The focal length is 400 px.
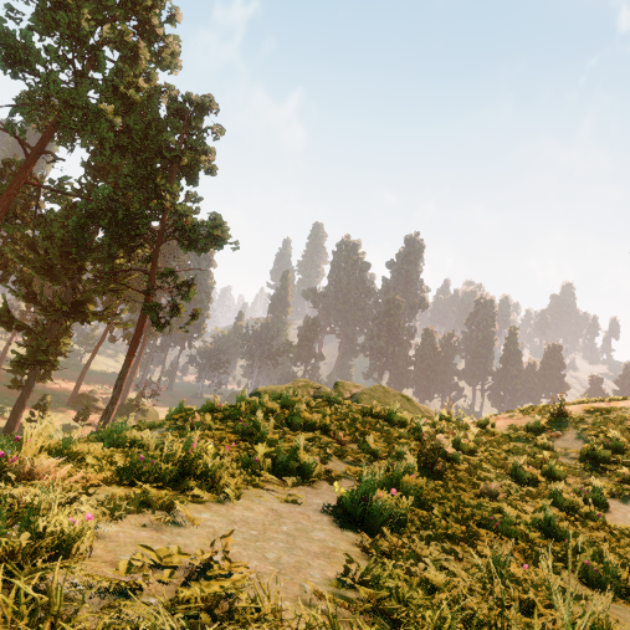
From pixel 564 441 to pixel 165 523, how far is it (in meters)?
12.2

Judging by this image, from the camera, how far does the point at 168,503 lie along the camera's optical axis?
10.1ft

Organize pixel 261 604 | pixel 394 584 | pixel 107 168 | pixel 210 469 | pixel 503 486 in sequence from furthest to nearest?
pixel 107 168 → pixel 503 486 → pixel 210 469 → pixel 394 584 → pixel 261 604

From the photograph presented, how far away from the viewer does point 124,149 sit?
28.8 m

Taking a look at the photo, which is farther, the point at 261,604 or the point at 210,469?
the point at 210,469

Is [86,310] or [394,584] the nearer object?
[394,584]

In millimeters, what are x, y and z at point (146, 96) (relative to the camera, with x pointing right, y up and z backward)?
(-13135, 17207, -31066)

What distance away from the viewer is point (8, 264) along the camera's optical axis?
40.3 metres

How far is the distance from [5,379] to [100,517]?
77.0 m

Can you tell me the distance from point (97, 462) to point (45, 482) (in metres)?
1.51

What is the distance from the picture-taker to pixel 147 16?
3138 cm

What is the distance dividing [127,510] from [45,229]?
40173mm

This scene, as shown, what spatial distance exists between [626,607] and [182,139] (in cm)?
3667

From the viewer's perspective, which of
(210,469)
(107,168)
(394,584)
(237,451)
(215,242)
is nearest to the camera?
(394,584)

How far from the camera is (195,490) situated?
3763 millimetres

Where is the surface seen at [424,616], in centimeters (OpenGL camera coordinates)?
(55, -149, -205)

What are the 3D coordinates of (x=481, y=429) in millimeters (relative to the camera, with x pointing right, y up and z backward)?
(5487, -3708, -12930)

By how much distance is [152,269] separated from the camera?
31042mm

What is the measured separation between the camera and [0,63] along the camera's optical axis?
984 inches

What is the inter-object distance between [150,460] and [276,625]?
9.87 feet

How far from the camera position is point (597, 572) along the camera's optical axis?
421 cm

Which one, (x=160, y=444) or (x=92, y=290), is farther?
(x=92, y=290)

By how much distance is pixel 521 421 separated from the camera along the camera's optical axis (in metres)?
13.4
